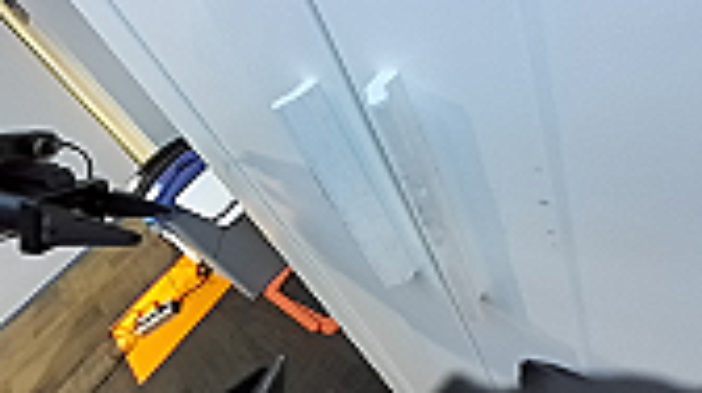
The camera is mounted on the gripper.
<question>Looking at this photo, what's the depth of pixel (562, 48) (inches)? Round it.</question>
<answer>Somewhere near 5 in.</answer>
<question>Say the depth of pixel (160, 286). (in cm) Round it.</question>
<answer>I'd say 216 cm.</answer>
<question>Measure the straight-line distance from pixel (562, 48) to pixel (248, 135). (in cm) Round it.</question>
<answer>My estimate is 32 cm.</answer>
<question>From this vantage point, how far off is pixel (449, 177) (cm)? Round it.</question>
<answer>It's 23 cm away.</answer>
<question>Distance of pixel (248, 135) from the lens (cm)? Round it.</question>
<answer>Depth: 40 cm.</answer>
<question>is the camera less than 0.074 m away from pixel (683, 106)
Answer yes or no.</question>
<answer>No.</answer>
